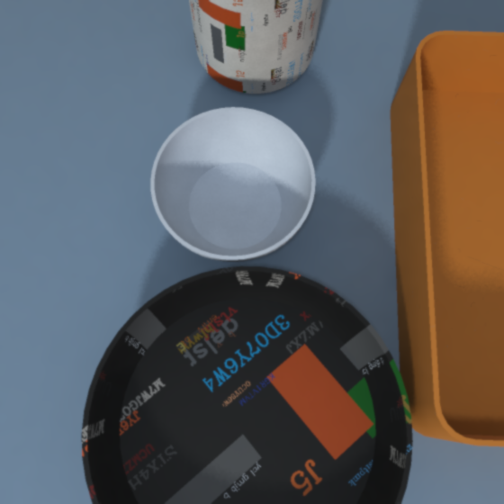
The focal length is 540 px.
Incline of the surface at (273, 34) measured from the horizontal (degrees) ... 90
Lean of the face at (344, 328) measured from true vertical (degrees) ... 22
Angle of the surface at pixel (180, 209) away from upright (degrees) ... 31
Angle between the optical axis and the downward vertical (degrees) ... 16
